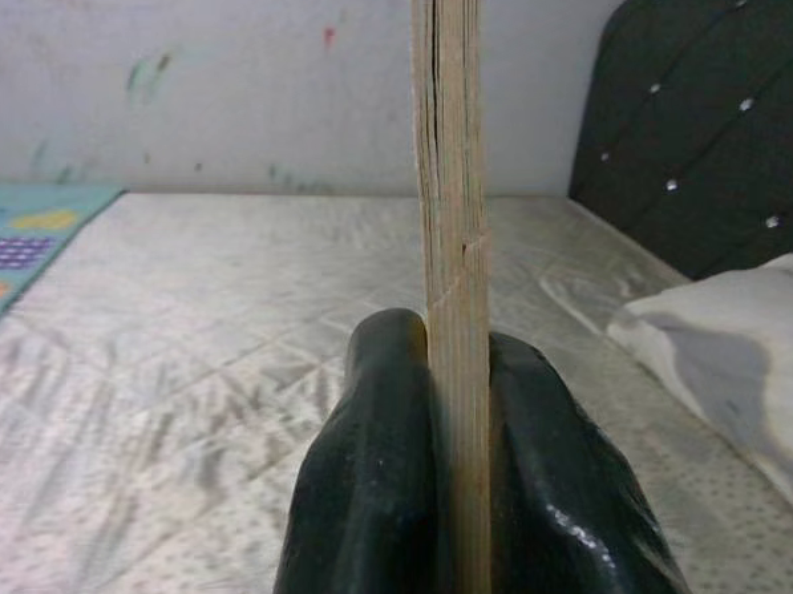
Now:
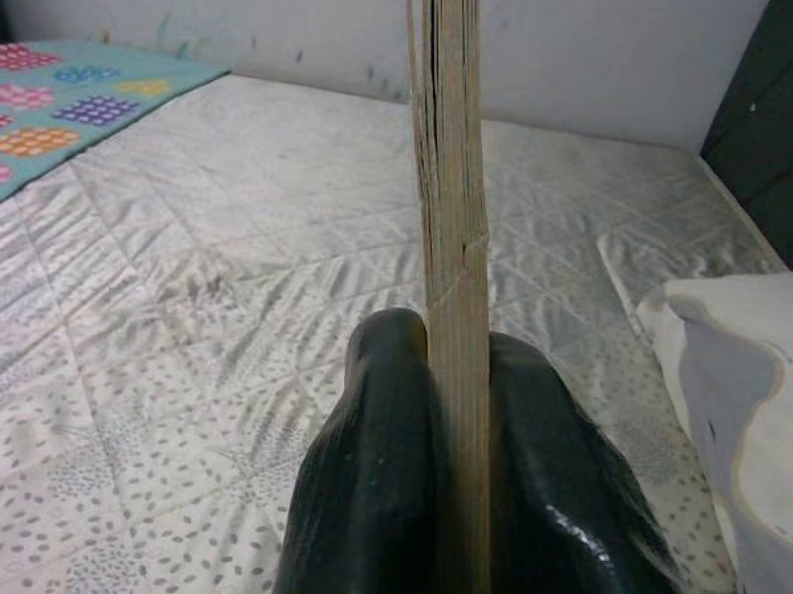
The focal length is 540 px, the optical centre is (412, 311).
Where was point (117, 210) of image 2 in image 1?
[102, 352]
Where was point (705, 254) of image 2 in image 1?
[622, 276]
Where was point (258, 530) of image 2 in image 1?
out of view
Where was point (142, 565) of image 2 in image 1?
out of view
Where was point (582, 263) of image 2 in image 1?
[544, 304]
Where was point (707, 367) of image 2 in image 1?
[703, 361]
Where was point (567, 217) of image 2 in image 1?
[508, 268]
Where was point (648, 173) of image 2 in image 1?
[543, 220]
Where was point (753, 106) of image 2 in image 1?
[605, 156]
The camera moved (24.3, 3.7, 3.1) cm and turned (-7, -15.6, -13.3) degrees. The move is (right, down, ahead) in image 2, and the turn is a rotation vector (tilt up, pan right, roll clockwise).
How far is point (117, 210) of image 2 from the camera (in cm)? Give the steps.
Match in image 1: (102, 352)
Lens distortion: small
Without the rotation = (102, 352) rotated by (7, 15.6, 13.3) degrees = (279, 236)
Shift in x = 279 - 117 = 162 px
Pixels from centre = 279 - 412 = -133 px
Depth = (focal length × move right - pixels from centre × move ahead) / shift = (540 × 24.3 - (-133) × 3.1) / 162 = (13122 - (-412.3)) / 162 = 13534.3 / 162 = 83.5 cm
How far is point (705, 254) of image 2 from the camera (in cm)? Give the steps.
Match in image 1: (622, 276)
Lens distortion: small
Without the rotation = (622, 276) rotated by (7, 15.6, 13.3) degrees = (831, 275)
Shift in x = 831 - 705 = 126 px
Pixels from centre = 831 - 412 = 419 px
Depth = (focal length × move right - pixels from centre × move ahead) / shift = (540 × 24.3 - 419 × 3.1) / 126 = (13122 - 1298.9) / 126 = 11823.1 / 126 = 93.8 cm
